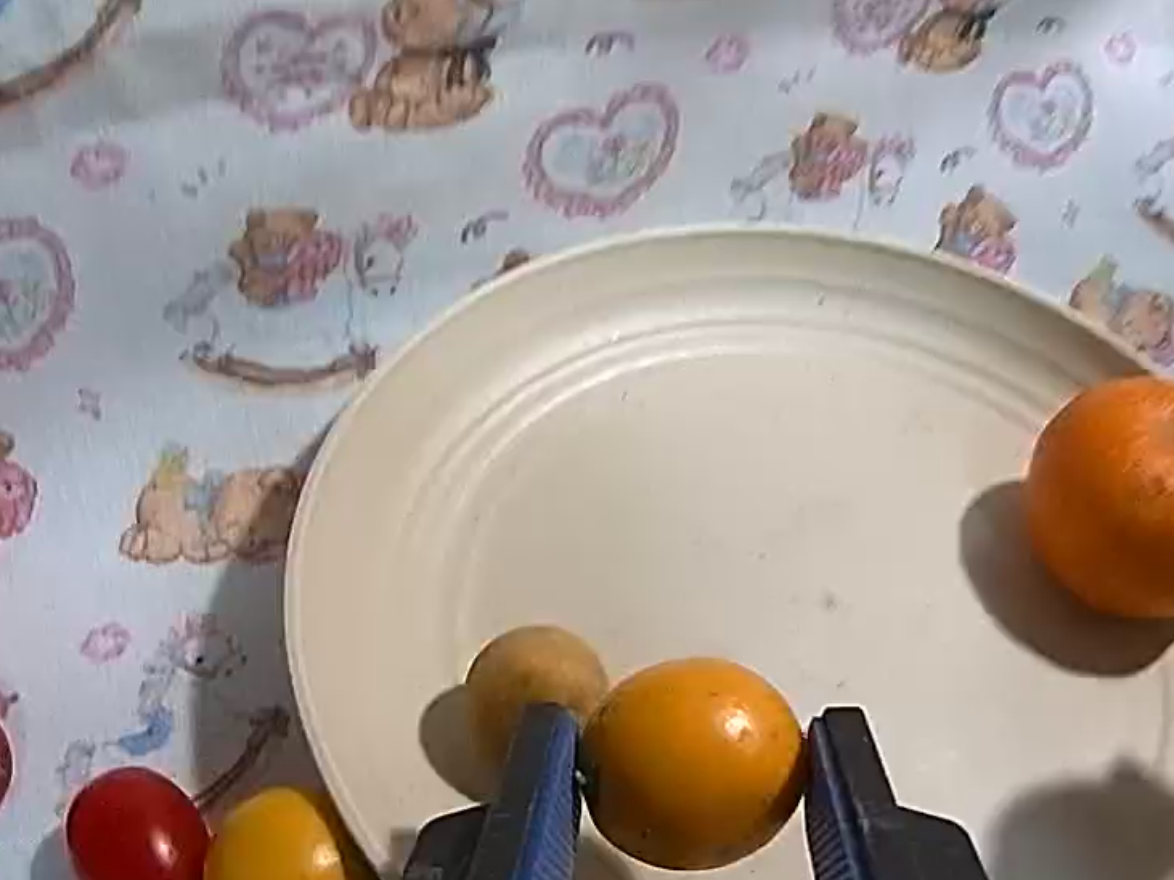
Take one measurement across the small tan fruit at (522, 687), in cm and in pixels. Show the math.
Actual span ≈ 2.2 cm
Edge pixels: (468, 716), (592, 650)
Span in the image = sqrt((592 - 468)^2 + (716 - 650)^2) = 140 px
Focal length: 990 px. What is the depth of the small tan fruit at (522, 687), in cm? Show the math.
Distance = focal length * actual span / span in the image = 990 * 2.2 / 140 = 15.6 cm
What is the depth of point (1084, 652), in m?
0.186
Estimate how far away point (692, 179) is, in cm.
22.5
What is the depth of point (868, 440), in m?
0.218
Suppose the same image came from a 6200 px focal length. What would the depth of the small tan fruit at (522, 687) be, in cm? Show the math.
Distance = focal length * actual span / span in the image = 6200 * 2.2 / 140 = 97.4 cm
